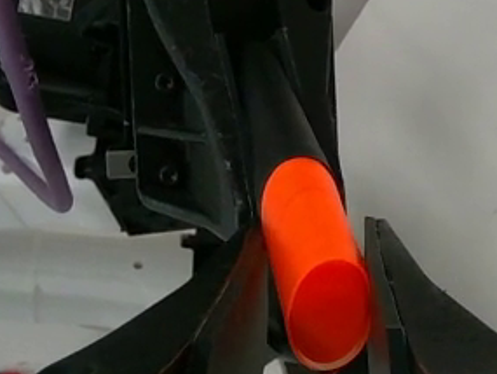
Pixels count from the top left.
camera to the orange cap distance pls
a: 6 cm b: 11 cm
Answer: b: 11 cm
